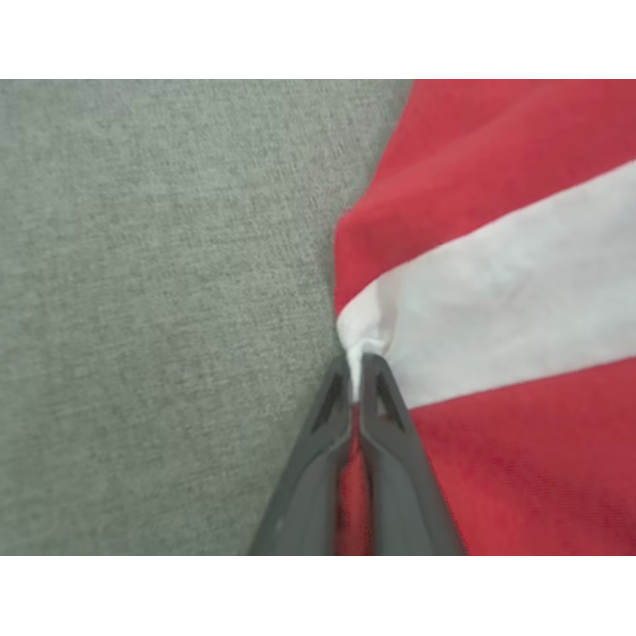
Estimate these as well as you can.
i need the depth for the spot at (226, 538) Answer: About 8.5 centimetres.
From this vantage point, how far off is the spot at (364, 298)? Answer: About 9.9 centimetres.
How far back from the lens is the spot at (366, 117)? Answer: About 11.5 centimetres.
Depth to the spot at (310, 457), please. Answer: About 7.2 centimetres.
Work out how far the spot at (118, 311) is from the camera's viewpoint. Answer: About 9.3 centimetres.
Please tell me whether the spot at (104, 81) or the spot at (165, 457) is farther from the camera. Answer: The spot at (104, 81).
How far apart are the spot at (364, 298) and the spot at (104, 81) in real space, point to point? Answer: About 8.4 centimetres.
